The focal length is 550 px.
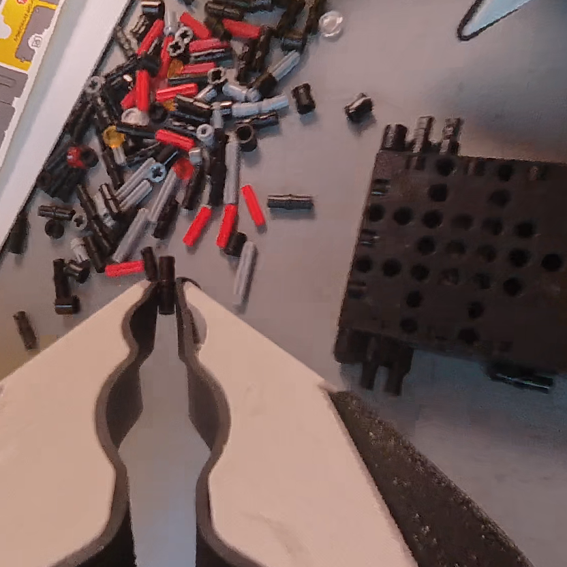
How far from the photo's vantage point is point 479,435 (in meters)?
0.184

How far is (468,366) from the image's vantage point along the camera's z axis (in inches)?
7.46

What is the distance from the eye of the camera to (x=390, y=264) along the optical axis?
17.9 centimetres

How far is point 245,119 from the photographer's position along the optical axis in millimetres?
217

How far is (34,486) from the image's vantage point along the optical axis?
0.230ft

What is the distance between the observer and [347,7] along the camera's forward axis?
22.5 cm

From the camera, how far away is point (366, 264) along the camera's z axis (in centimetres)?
18.1

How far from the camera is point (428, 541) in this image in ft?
0.240

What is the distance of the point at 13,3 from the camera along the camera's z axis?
0.236 meters
